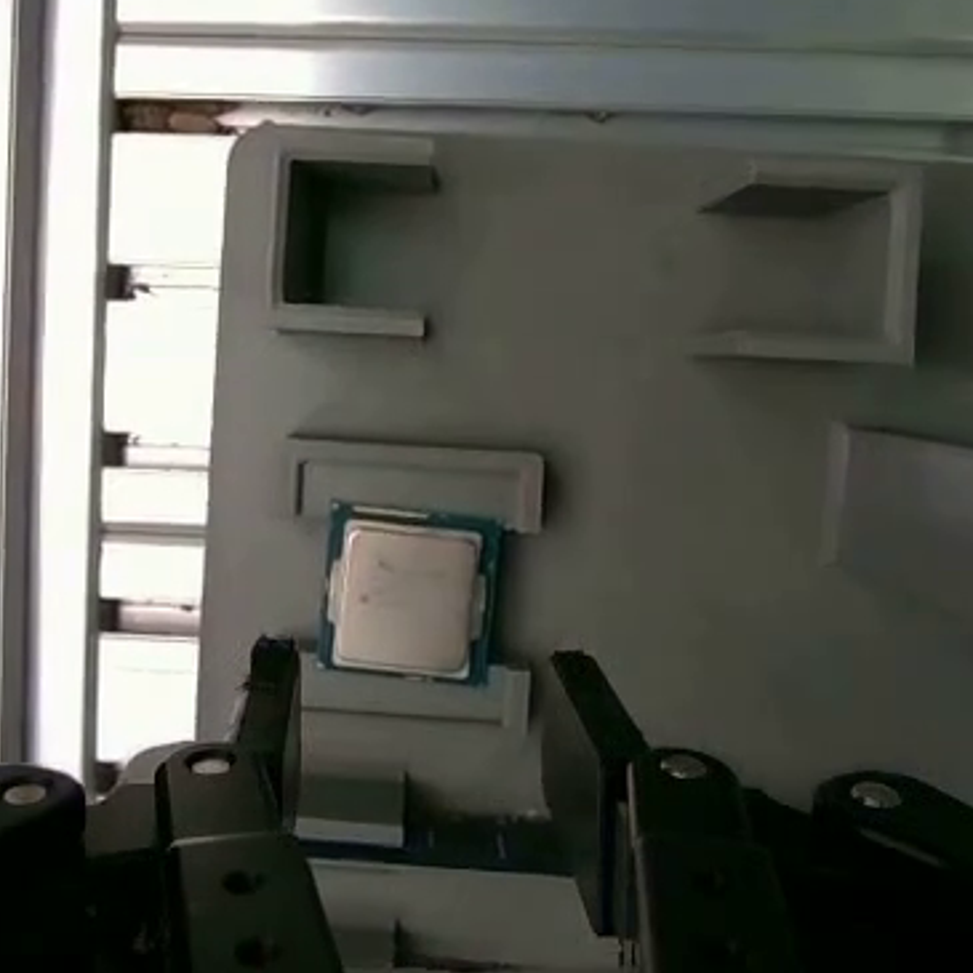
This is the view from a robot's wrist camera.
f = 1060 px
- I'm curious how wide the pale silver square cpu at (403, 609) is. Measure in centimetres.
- ~3.4 centimetres
